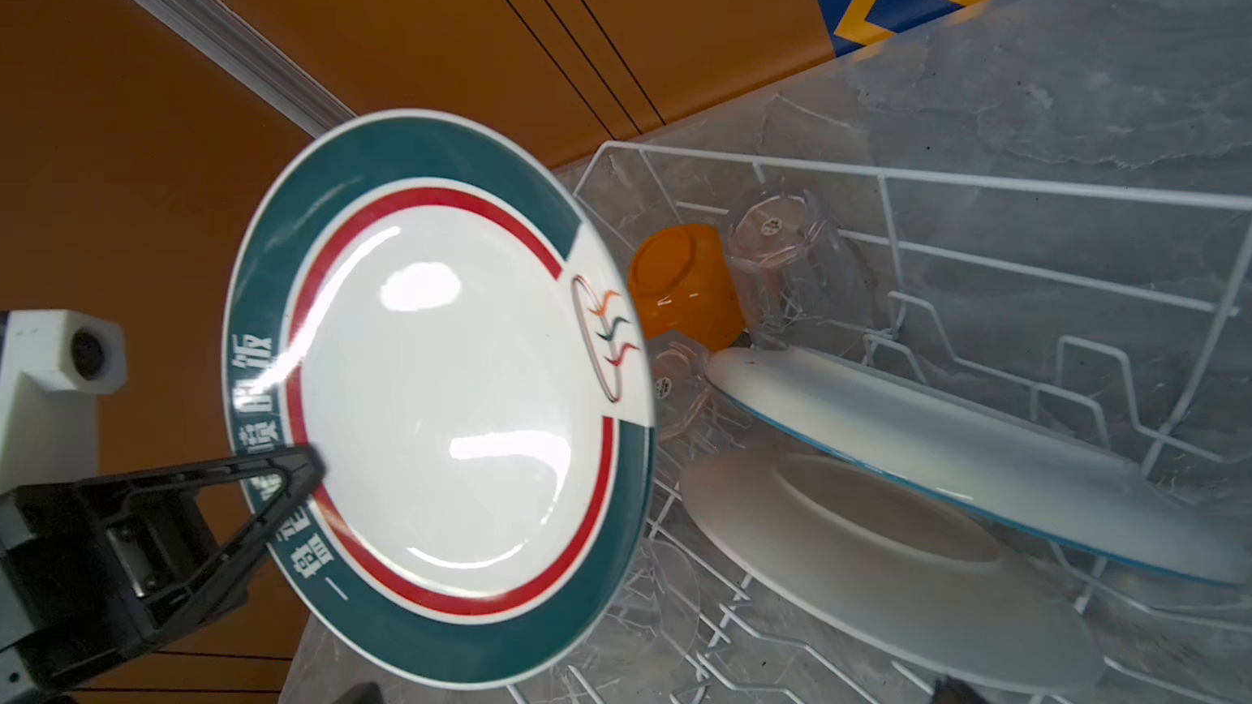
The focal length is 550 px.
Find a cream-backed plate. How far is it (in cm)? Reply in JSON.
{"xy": [434, 342], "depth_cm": 21.8}
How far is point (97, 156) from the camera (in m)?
0.56
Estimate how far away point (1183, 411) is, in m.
0.27
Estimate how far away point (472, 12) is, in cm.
57.3
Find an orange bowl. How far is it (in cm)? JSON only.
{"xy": [683, 288], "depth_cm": 39.5}
